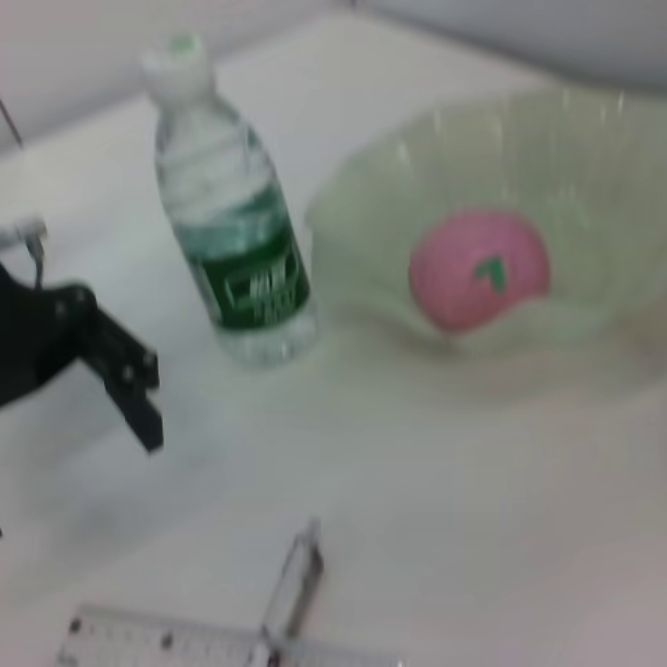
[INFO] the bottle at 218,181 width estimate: 56 millimetres
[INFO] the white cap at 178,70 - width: 30 millimetres
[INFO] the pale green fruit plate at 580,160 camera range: 490 millimetres
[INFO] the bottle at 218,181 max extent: 173 millimetres
